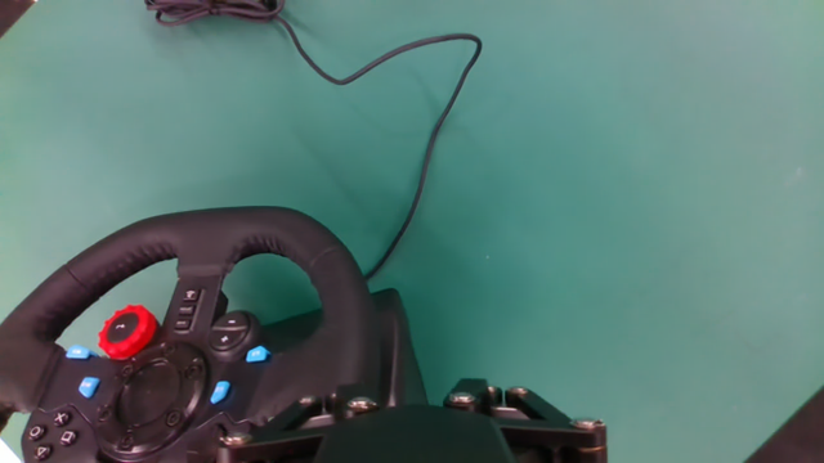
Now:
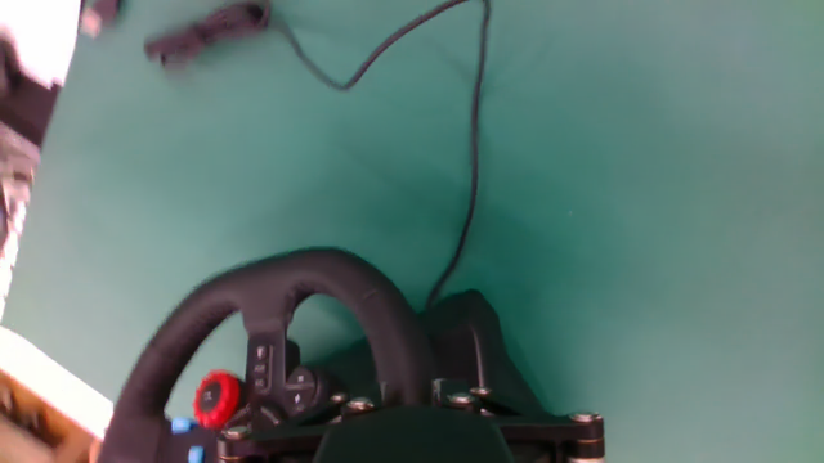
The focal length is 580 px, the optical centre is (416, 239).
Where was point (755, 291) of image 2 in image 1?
[618, 356]
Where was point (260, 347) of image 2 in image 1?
[191, 290]
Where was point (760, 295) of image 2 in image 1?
[621, 360]
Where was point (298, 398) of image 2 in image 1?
[225, 338]
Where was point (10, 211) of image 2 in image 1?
out of view
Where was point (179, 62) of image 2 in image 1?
[173, 24]
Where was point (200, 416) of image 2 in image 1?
[105, 345]
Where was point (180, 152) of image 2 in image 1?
[135, 108]
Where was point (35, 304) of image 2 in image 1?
out of view
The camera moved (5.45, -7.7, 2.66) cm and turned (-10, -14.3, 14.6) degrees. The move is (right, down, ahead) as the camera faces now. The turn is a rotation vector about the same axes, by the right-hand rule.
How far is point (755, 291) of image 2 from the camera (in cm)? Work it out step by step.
Same point in image 1: (618, 356)
Lens distortion: small
Without the rotation = (618, 356) rotated by (10, 14.3, -14.6) degrees = (808, 182)
Parallax in y = 182 − 291 = -109 px
Pixels from centre = 182 − 239 = -57 px
Depth = (focal length × move down − pixels from centre × move ahead) / parallax = (580 × (-7.7) − (-57) × 2.66) / (-109) = (-4466 − (-151.62)) / (-109) = -4314.38 / (-109) = 39.6 cm
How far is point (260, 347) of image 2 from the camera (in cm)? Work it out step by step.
Same point in image 1: (191, 290)
Lens distortion: small
Without the rotation = (191, 290) rotated by (10, 14.3, -14.6) degrees = (352, 223)
Parallax in y = 223 − 347 = -124 px
Pixels from centre = 223 − 239 = -16 px
Depth = (focal length × move down − pixels from centre × move ahead) / parallax = (580 × (-7.7) − (-16) × 2.66) / (-124) = (-4466 − (-42.56)) / (-124) = -4423.44 / (-124) = 35.7 cm
